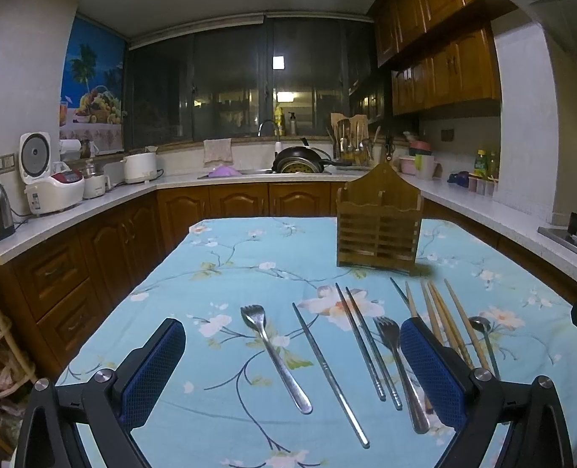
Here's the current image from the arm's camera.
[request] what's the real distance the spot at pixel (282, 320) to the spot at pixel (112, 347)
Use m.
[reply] about 0.22 m
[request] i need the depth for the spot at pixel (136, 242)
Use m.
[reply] about 1.24 m
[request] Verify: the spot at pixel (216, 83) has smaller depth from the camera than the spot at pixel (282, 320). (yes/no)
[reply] no
